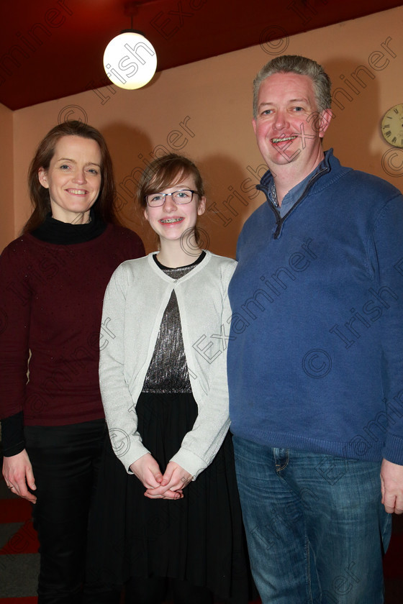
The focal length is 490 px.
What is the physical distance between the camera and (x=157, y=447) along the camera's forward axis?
1245 millimetres

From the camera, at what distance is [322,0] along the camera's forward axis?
2.89 metres

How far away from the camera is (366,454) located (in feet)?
3.39

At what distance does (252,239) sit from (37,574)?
5.70 feet

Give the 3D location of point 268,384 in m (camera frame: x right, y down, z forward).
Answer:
(0.15, 0.19, 1.12)

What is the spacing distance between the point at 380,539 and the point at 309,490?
19cm

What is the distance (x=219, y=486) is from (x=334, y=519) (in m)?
0.32

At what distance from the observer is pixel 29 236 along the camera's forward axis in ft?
4.73

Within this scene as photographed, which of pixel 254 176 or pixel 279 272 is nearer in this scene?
pixel 279 272

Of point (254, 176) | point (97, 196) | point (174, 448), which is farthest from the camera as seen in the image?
point (254, 176)

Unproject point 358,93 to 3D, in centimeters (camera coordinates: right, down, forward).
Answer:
(101, -135, 314)

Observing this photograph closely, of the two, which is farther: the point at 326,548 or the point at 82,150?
the point at 82,150

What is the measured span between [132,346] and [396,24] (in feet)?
9.49

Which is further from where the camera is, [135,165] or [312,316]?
[135,165]

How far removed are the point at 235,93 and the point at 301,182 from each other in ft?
8.38

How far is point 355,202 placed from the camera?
108 centimetres

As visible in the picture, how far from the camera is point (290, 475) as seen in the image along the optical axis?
110 centimetres

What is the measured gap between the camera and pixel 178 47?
11.0 ft

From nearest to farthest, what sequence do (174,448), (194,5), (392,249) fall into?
(392,249), (174,448), (194,5)

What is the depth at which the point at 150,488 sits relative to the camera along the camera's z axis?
3.83 feet

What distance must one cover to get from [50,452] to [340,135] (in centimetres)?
273

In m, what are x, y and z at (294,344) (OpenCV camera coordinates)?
(0.21, 0.09, 1.09)

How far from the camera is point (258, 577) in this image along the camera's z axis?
1.20 meters
